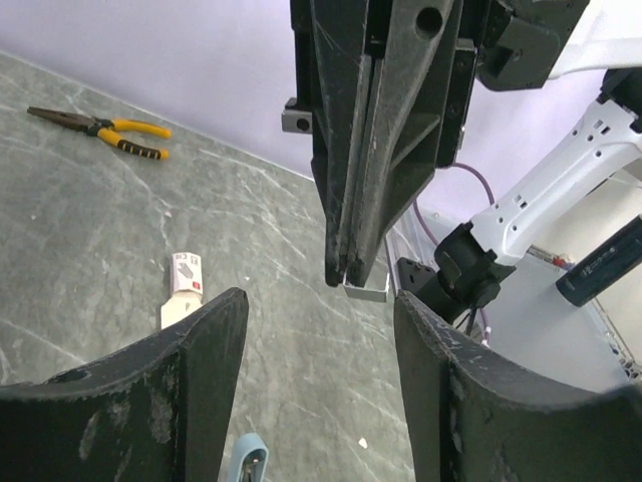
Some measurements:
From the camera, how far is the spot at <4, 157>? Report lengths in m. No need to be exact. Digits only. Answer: 0.47
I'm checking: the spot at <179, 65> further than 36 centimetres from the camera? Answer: Yep.
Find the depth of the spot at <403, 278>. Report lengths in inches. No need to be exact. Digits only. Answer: 25
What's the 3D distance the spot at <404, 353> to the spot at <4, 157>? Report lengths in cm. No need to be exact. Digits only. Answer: 52
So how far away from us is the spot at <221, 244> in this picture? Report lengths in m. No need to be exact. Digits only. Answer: 0.53
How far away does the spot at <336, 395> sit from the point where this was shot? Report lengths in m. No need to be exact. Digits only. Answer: 0.45
